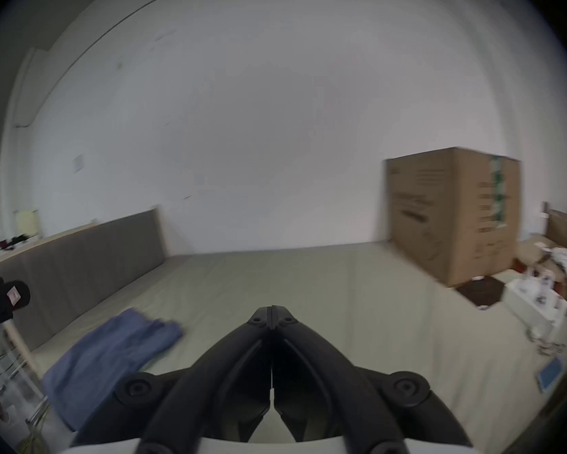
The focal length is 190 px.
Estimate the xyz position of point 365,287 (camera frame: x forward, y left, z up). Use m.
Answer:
(0.631, -0.293, -0.214)

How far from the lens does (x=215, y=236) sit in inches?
47.37

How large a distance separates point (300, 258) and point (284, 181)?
0.44m

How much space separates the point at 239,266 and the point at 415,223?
2.898 ft

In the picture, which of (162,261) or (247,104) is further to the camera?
(162,261)

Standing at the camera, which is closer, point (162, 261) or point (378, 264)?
point (378, 264)

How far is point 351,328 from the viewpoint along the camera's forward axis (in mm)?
452

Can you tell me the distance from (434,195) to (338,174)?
55.9cm

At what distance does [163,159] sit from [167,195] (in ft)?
0.83

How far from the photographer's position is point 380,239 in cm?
113.6

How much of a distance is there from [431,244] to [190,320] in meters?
0.95

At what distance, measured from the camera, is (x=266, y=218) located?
115.2cm

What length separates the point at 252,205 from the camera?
1.14m

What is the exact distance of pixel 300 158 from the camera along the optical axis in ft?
3.46

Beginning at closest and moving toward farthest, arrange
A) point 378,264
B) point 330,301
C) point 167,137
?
1. point 330,301
2. point 378,264
3. point 167,137

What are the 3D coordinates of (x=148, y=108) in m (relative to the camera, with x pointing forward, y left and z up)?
(1.005, 0.970, 0.877)

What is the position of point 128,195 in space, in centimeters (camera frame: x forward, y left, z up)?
(117.7, 121.2, 25.0)

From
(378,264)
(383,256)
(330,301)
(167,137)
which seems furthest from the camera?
(167,137)

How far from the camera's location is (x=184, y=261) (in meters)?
1.06

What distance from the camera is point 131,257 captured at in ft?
2.81

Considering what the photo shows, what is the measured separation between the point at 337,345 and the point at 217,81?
56.68 inches

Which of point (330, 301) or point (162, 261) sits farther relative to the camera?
point (162, 261)

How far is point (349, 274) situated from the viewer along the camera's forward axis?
29.08 inches
